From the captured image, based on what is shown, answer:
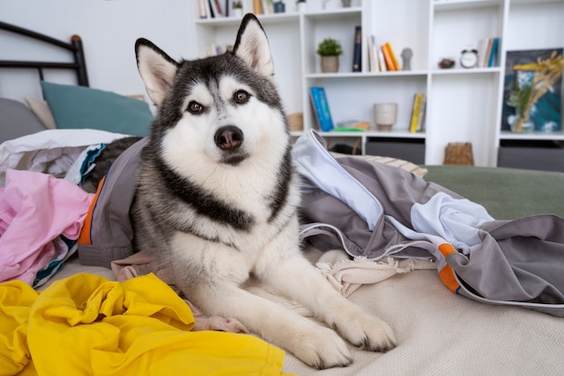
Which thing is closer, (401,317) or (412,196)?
(401,317)

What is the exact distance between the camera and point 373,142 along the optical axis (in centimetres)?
352

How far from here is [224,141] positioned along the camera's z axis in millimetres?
1046

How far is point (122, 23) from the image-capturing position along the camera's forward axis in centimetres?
316

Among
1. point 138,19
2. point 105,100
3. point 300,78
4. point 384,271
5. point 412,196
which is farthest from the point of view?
point 300,78

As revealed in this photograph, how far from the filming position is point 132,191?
4.58 feet

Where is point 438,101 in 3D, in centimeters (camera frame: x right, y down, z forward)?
(153, -85, 365)

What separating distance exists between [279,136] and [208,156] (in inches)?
9.9

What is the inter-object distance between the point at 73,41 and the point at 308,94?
6.64ft

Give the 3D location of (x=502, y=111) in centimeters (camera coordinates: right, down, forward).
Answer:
(200, -69, 339)

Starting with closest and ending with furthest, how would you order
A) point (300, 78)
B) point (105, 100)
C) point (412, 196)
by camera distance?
point (412, 196) → point (105, 100) → point (300, 78)

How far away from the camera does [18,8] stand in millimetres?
2412

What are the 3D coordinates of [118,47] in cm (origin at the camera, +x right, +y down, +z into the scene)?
(-138, -119, 315)

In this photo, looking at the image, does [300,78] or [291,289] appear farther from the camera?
[300,78]

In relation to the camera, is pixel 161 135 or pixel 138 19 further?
pixel 138 19

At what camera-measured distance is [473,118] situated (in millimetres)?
3590

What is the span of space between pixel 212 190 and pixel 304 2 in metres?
2.92

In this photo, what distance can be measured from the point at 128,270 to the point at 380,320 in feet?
2.65

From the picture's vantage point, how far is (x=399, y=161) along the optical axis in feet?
6.60

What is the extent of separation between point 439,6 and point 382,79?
0.78 meters

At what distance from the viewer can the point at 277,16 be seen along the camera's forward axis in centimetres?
345

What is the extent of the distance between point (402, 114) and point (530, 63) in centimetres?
114

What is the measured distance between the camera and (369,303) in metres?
1.06
